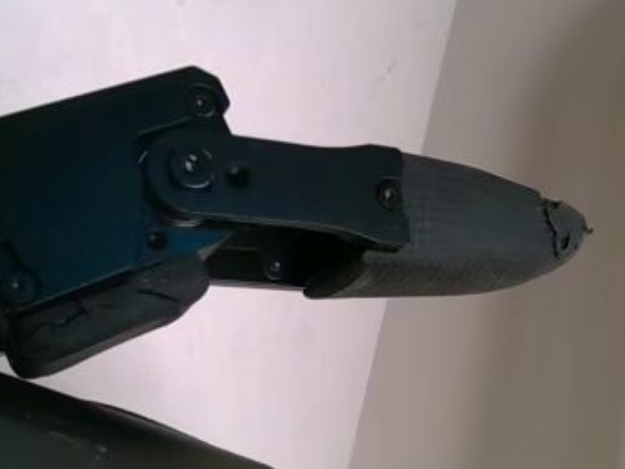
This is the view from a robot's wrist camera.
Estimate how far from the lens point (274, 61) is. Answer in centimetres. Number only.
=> 41.5
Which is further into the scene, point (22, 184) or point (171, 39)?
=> point (171, 39)
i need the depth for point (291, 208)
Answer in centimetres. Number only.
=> 9.1
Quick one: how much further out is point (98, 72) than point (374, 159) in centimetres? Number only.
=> 15.5
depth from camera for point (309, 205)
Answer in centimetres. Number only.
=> 9.3
